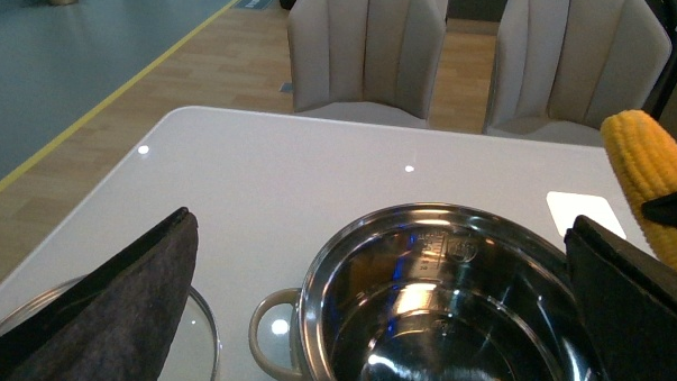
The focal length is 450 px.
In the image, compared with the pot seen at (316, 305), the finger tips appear higher.
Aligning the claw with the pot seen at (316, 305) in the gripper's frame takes 2.5 centimeters to the left and 21.3 centimeters down.
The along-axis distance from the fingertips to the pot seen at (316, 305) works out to 15.0 centimeters.
